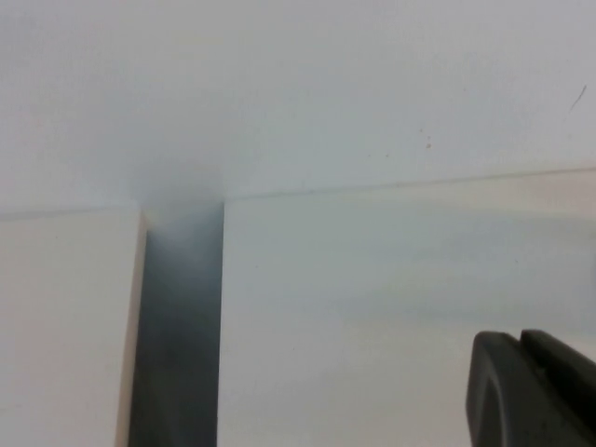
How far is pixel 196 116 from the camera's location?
20.80 inches

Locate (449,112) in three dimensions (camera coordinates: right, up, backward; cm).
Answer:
(15.1, 12.1, -55.6)

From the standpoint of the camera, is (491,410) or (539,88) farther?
(539,88)

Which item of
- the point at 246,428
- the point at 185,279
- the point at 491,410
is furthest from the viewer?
the point at 185,279

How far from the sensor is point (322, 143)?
56.1 centimetres

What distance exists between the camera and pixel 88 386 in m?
0.452

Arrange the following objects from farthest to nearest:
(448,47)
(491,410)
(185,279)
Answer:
(185,279)
(448,47)
(491,410)

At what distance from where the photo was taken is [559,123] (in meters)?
0.579

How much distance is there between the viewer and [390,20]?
1.616 feet

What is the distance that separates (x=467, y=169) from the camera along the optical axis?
60.2 centimetres

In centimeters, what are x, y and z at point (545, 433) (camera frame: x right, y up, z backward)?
(3.3, -2.6, -7.6)

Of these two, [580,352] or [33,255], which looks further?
[33,255]

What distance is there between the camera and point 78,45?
0.473 m

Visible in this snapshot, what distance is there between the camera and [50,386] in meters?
0.454

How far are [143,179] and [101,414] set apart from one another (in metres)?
0.236

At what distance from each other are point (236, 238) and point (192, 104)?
13.7 cm

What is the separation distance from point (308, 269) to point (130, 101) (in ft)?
0.732

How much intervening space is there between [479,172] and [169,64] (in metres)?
0.336

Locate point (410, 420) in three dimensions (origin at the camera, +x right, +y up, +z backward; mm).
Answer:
(84, -134, -413)

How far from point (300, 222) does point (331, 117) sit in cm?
11.1

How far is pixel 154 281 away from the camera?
66.5cm

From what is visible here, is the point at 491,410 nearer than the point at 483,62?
Yes
